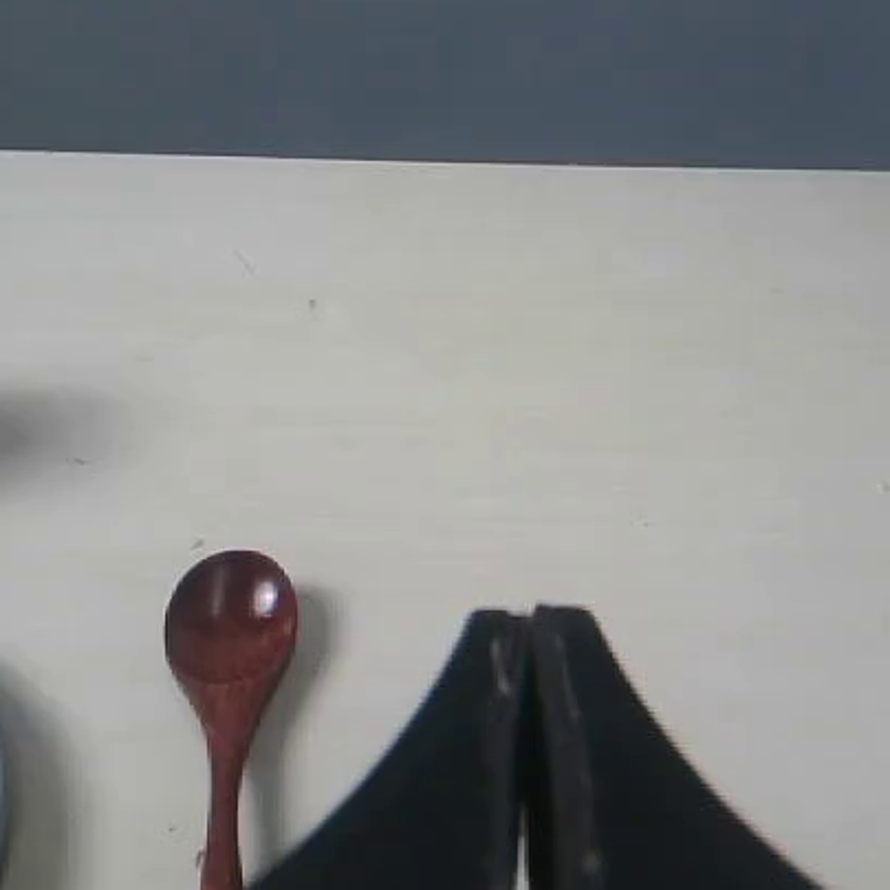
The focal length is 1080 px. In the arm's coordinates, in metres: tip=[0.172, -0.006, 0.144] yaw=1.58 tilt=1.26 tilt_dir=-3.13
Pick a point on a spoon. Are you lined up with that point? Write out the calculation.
Spoon: pixel (230, 681)
Going straight down, the gripper lands: below the image
Error right in the image: about -0.085 m
Error up in the image: about 0.123 m
Image right, in the arm's axes = (cos(yaw), sin(yaw)) = (cos(1.58), sin(1.58)) = (-0.009, 1.000)
Image up, in the arm's axes = (-sin(yaw), cos(yaw)) = (-1.000, -0.009)
Move = error right * image right + error up * image up = -0.085 * (-0.009, 1.000) + 0.123 * (-1.000, -0.009) = (-0.122, -0.086) m
New position = tip + move = (0.172, -0.006) + (-0.122, -0.086) = (0.050, -0.092) m
Distance to move = sqrt((-0.122)^2 + (-0.086)^2) = 0.149 m
Lined up (within 0.02 m)? 0.149 >= 0.02, so no
